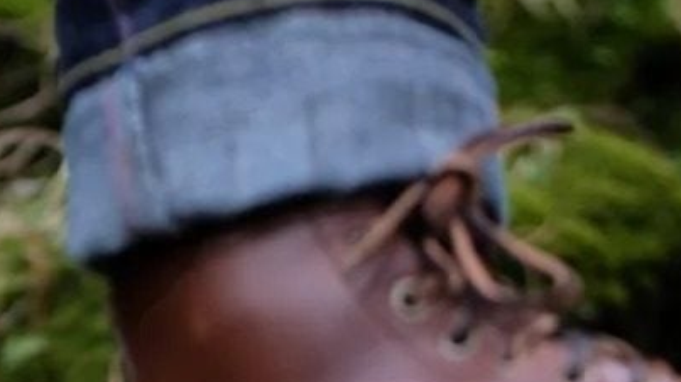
Tell me how far it is between the point at 370,80 and the denim cuff at 267,119.
Looks like 37 mm.
Find the real distance, not the image one, between the point at 247,38 and the point at 212,105.
Around 25 mm.
the depth at the denim cuff at 267,119?
Depth: 860 mm.
